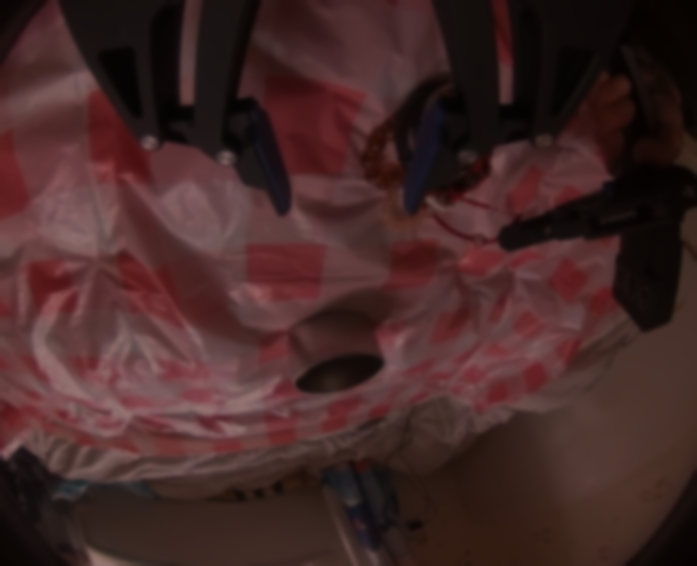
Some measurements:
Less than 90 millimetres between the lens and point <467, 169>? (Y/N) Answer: N
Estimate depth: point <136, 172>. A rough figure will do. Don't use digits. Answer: ninety-seven millimetres
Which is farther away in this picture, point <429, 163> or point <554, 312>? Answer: point <554, 312>
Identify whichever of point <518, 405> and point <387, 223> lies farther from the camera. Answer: point <518, 405>
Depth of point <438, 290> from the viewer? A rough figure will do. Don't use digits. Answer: two hundred eighty-seven millimetres
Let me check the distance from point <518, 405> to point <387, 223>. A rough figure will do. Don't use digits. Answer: five hundred sixty-six millimetres
